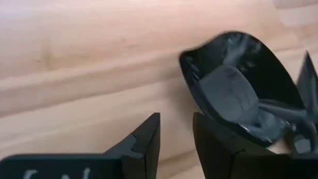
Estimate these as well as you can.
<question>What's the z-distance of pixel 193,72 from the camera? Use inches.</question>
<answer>~4.6 inches.</answer>
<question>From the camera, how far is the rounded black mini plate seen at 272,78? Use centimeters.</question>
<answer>~12.8 centimeters.</answer>
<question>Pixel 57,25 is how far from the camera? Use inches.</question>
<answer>~5.0 inches.</answer>
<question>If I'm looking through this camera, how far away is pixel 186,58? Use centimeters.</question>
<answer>~11.8 centimeters.</answer>
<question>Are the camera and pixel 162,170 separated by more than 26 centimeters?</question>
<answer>No.</answer>
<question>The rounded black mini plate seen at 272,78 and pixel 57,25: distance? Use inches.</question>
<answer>~6.6 inches.</answer>
